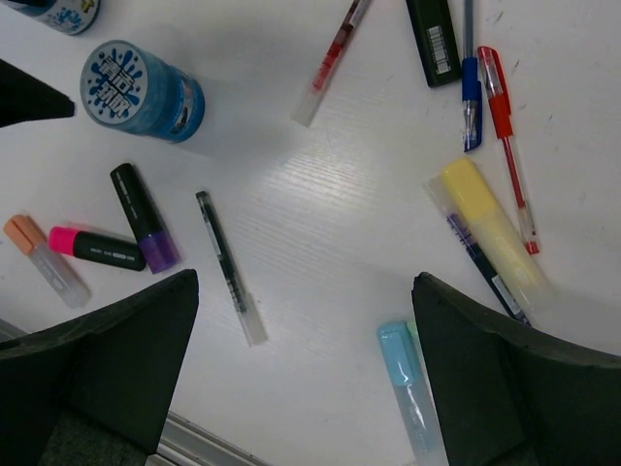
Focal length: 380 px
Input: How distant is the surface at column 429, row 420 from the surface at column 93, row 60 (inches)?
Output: 14.7 inches
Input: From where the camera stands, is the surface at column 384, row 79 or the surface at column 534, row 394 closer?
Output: the surface at column 534, row 394
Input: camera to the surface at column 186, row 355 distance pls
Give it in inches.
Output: 13.9 inches
